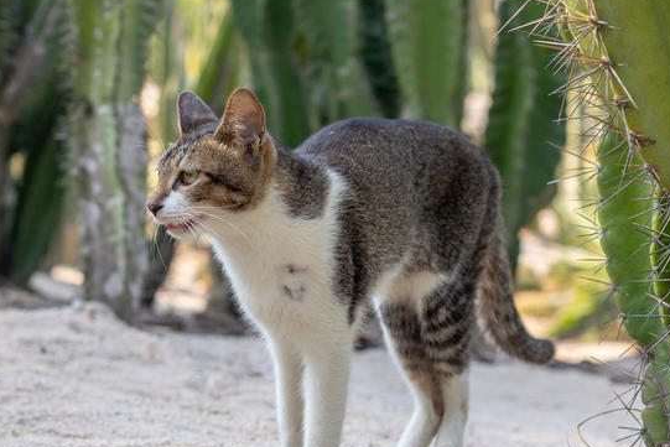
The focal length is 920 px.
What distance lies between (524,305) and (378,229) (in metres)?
6.49

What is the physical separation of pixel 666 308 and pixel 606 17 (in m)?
0.84

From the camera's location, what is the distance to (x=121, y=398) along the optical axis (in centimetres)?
371

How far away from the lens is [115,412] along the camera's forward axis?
3494 millimetres

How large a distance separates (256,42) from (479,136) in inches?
60.1

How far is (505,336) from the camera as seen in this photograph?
3.46 meters

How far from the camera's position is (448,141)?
10.7ft

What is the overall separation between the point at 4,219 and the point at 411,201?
13.3ft

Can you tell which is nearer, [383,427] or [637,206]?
[637,206]

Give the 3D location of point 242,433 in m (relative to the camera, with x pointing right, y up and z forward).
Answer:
(-0.36, -0.82, 3.54)

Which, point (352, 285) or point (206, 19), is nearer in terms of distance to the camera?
point (352, 285)

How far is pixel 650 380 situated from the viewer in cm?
247

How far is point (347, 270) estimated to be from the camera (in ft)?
8.64

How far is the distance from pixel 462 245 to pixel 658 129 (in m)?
1.36

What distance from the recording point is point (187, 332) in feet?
18.5

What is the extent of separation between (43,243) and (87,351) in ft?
7.46

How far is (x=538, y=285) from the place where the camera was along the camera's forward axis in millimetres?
9568

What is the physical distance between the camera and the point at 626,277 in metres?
2.53

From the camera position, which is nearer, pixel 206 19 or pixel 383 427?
pixel 383 427

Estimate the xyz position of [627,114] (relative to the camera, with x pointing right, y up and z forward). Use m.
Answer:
(0.61, 0.23, 1.94)

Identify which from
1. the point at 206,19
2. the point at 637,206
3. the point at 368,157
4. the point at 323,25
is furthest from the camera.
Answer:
the point at 206,19

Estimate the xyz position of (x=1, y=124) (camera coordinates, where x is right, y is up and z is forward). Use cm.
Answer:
(-208, 62, 571)

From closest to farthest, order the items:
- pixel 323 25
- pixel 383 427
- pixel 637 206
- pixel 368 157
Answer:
1. pixel 637 206
2. pixel 368 157
3. pixel 383 427
4. pixel 323 25
